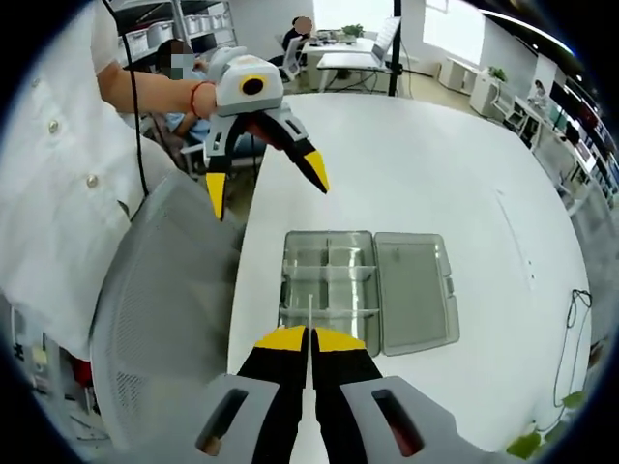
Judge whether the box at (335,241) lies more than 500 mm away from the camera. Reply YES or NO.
NO
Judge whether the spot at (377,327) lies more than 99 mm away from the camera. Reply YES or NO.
YES
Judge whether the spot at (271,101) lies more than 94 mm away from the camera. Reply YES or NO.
YES
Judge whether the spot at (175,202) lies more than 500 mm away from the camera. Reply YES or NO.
NO
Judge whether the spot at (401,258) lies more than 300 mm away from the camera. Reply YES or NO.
NO
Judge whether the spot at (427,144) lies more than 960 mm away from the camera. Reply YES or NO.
NO
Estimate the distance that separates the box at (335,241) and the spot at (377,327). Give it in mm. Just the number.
129
